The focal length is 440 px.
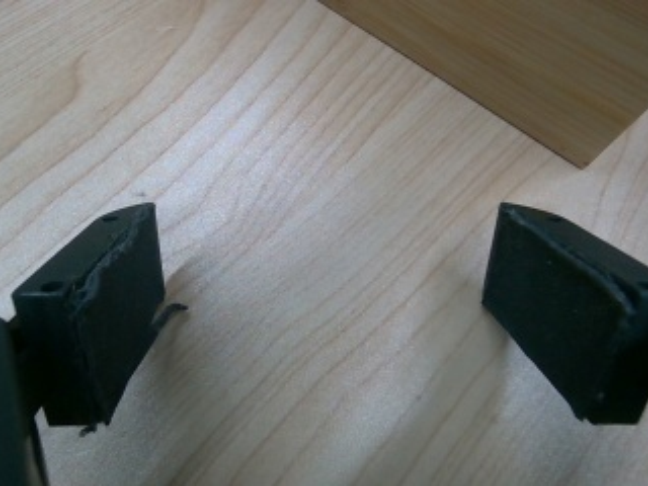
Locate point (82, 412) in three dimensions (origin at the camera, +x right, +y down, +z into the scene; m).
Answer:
(-0.035, 0.025, 0.061)

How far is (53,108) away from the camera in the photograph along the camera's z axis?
0.120 m

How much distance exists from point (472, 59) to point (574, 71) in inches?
1.01

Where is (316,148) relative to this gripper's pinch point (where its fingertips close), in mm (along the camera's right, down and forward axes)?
(-4, -28, 7)

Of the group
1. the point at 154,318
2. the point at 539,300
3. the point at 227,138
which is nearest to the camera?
the point at 539,300

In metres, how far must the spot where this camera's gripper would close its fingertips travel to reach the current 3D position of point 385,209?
0.017

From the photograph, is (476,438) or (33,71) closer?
(476,438)

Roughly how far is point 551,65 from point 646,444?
3.34 inches

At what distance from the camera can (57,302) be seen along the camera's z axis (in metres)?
0.058

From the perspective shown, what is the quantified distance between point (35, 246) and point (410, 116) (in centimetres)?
10.4

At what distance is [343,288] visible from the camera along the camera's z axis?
4.05 inches

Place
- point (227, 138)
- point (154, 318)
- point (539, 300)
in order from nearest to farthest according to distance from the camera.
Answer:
point (539, 300)
point (154, 318)
point (227, 138)

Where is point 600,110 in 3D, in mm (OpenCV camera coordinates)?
(65, -31, 108)

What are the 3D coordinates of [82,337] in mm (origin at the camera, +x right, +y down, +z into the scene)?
(-35, 14, 61)

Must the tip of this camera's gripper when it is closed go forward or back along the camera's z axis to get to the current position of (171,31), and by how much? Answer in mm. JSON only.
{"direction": "forward", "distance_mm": 23}

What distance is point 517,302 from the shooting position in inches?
3.22

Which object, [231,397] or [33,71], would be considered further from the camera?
[33,71]

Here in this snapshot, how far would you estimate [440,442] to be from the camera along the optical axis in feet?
0.295

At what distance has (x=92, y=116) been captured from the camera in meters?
0.119

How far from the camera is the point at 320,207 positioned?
11.2 centimetres

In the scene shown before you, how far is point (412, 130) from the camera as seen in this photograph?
124mm

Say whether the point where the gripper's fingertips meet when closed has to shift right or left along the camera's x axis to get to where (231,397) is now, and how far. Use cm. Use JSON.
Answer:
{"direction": "left", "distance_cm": 2.1}

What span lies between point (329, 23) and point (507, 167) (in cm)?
7.1

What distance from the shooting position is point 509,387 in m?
0.096

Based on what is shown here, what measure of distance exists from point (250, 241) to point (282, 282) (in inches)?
0.52

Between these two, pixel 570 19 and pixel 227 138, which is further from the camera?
pixel 227 138
